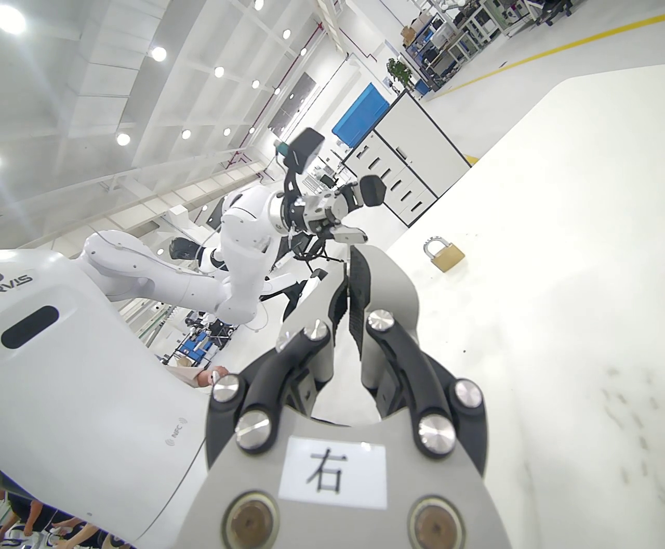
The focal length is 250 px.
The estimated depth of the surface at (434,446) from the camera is 6.4 cm.
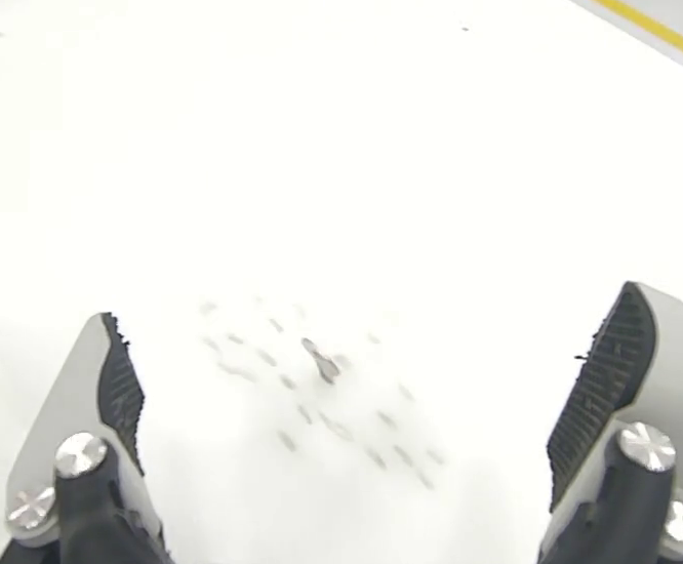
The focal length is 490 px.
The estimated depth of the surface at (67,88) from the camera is 28.0 cm.
